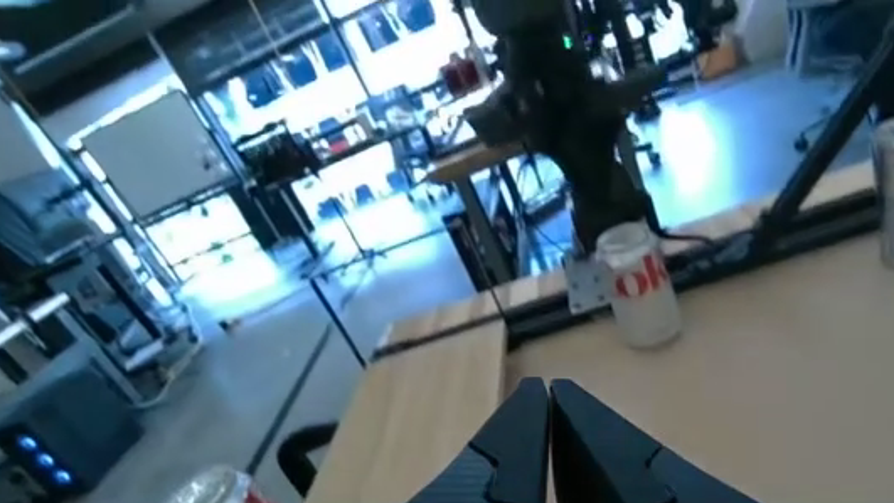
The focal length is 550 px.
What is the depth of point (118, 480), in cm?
248.7
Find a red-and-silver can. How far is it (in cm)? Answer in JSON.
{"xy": [627, 246], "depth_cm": 54.5}
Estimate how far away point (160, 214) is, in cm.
353.8
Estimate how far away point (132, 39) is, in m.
3.67
